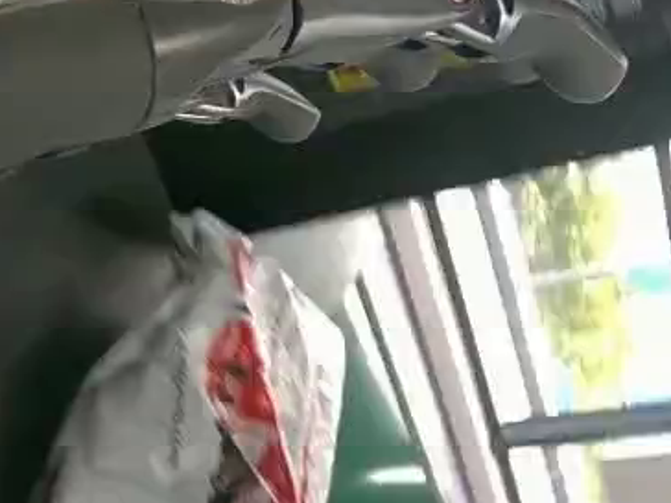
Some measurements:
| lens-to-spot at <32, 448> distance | 361 mm |
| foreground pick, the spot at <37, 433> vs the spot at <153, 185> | the spot at <37, 433> |
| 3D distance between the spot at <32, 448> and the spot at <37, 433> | 7 mm |
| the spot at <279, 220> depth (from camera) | 446 mm |
